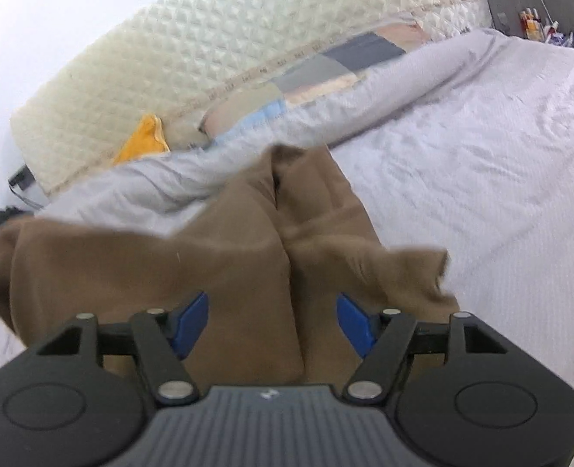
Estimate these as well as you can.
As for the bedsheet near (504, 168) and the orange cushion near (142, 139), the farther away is the orange cushion.
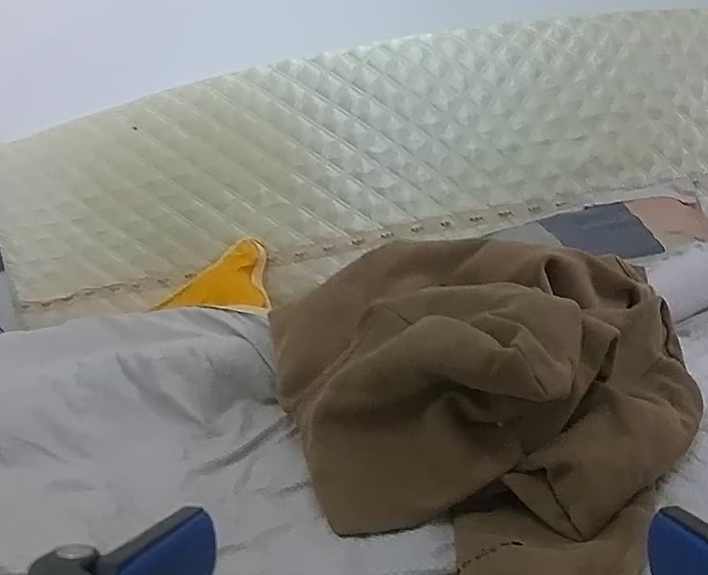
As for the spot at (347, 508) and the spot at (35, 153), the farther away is the spot at (35, 153).
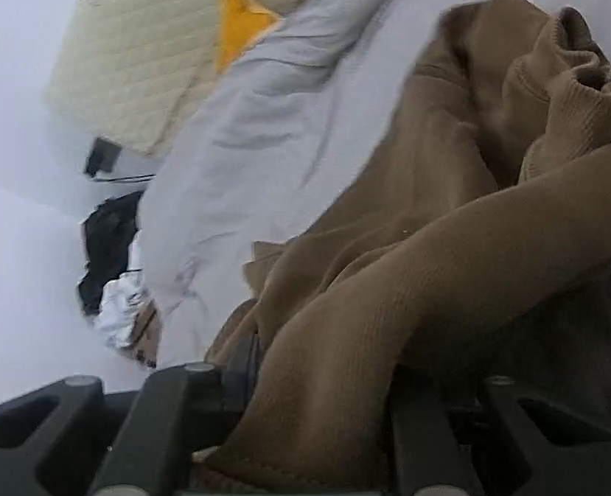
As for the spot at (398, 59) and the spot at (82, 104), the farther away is the spot at (82, 104).
